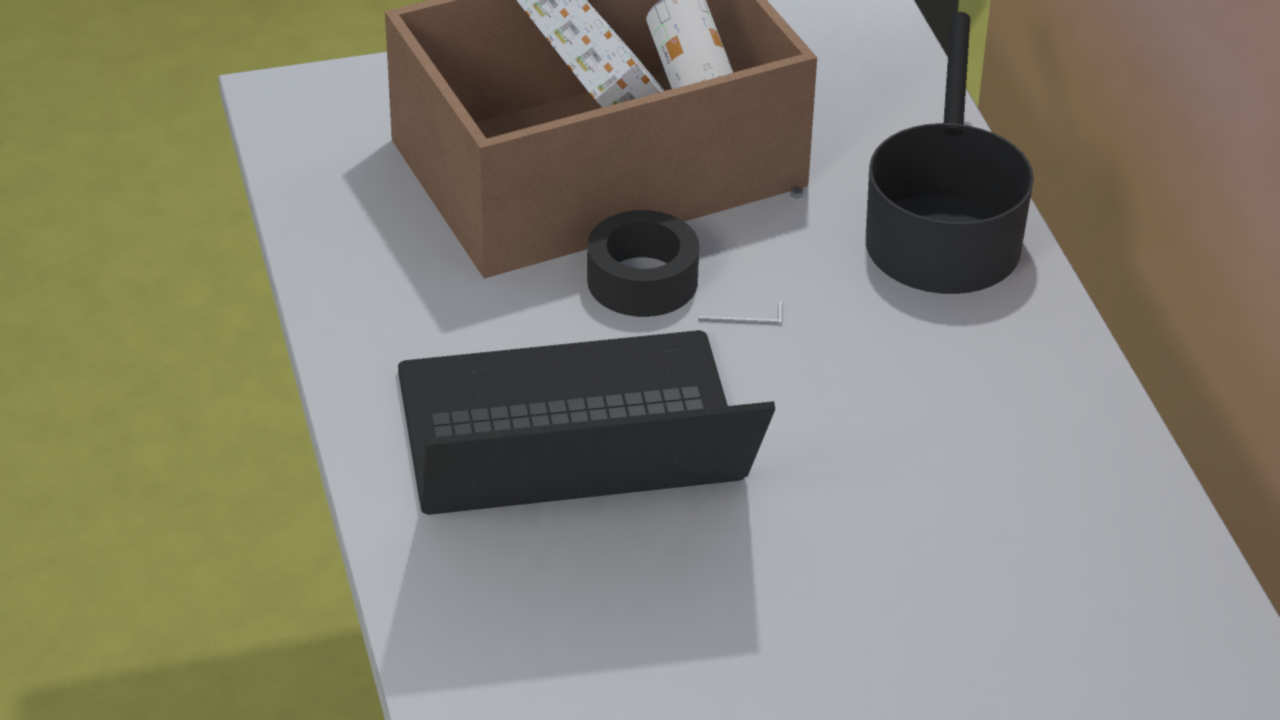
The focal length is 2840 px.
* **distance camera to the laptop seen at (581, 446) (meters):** 2.56
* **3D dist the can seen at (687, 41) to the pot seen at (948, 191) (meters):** 0.33
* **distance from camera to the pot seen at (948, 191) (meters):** 3.05
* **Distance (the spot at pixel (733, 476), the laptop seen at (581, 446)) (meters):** 0.21
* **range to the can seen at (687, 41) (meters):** 2.98
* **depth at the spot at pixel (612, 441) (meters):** 2.56
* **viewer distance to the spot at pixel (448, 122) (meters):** 2.91
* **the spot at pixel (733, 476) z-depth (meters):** 2.71
